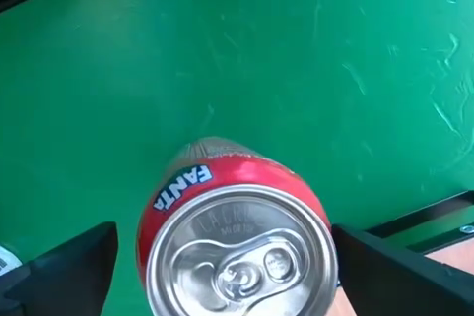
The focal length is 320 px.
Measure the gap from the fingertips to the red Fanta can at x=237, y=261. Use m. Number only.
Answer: 0.021
